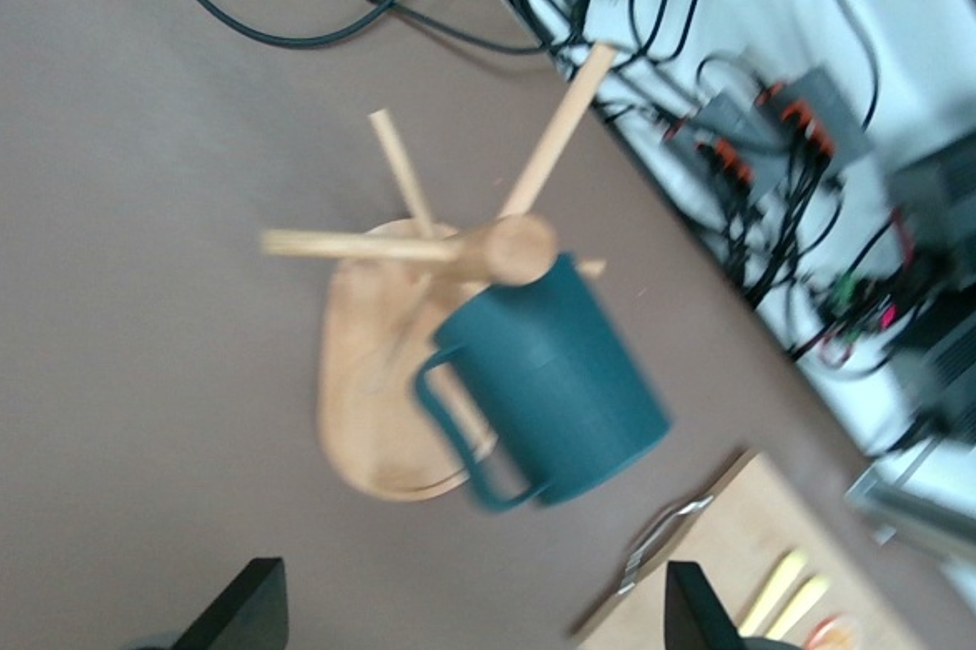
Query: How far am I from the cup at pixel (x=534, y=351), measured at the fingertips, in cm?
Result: The gap is 10.4 cm.
